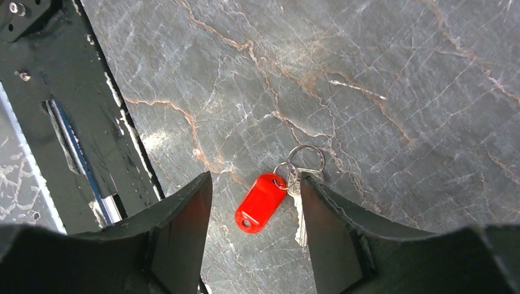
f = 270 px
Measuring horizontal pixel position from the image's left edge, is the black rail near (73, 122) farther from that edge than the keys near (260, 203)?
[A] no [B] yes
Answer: [A] no
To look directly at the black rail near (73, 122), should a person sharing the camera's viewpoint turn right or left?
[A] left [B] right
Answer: [A] left
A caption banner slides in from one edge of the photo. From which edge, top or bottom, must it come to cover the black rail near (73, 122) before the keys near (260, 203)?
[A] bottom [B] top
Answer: [B] top
